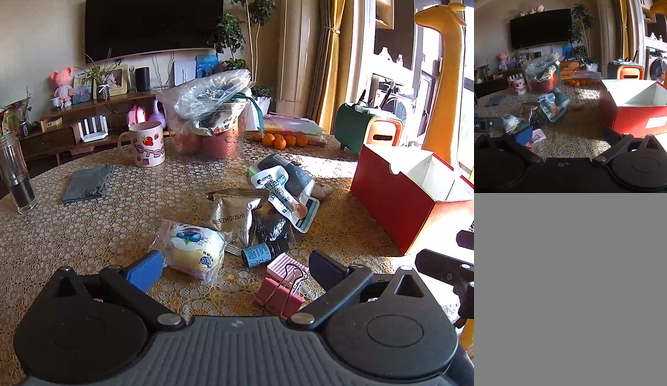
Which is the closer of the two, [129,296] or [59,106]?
[129,296]

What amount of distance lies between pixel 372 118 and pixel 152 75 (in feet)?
6.031

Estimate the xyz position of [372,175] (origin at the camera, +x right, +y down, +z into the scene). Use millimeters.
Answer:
(258, -35, 376)

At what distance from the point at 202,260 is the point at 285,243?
109 millimetres

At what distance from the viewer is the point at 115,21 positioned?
1.254m

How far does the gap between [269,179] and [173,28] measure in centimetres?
180.4

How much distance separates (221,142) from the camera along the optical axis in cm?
52.1

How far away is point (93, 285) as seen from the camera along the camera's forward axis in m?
0.077

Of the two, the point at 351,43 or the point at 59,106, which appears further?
the point at 59,106

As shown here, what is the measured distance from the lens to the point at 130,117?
5.115 ft

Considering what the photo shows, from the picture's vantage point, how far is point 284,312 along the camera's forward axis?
0.712ft

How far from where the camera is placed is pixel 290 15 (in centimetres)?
136.6

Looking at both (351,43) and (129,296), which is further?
(351,43)

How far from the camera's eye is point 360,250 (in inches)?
12.09

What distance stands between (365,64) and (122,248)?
1.931m

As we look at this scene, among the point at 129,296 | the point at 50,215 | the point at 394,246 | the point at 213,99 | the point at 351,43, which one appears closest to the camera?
the point at 129,296

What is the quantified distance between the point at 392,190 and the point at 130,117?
1.749 m

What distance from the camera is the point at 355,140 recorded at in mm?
570

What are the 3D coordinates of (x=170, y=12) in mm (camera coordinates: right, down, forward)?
(-538, -1459, 1349)

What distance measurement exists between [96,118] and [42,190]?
4.975 ft

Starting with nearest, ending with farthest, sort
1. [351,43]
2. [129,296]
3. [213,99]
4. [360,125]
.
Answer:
[129,296] < [213,99] < [360,125] < [351,43]

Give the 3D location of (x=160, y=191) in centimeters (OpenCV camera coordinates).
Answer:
(-14.9, -0.3, 42.7)

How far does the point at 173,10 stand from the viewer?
1347mm
